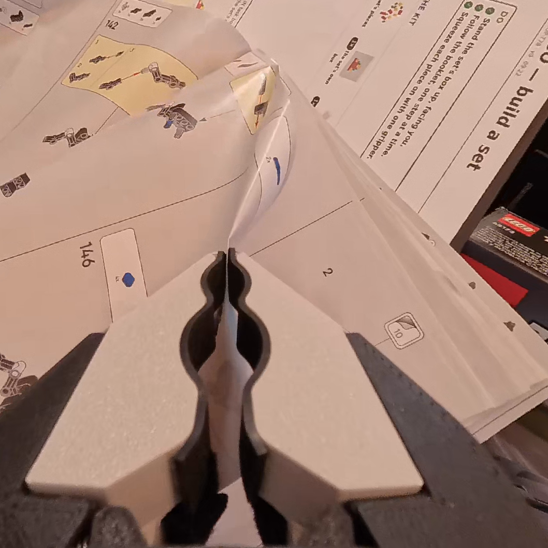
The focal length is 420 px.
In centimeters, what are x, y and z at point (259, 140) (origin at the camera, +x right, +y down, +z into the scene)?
(-0.9, -6.2, 19.9)

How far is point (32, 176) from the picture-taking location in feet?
0.697

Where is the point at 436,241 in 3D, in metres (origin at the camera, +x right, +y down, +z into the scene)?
(0.088, -0.018, 0.247)

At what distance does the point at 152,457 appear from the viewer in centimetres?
6.4

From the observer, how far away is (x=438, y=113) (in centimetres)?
26.4

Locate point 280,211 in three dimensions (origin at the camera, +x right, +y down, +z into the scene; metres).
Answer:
(0.002, -0.036, 0.250)

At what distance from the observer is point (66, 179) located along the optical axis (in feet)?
0.690

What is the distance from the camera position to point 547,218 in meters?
0.817

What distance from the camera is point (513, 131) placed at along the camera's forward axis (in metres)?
0.253

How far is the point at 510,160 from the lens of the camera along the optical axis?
0.824ft

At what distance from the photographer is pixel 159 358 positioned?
84mm

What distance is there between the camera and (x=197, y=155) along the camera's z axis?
20.7 centimetres
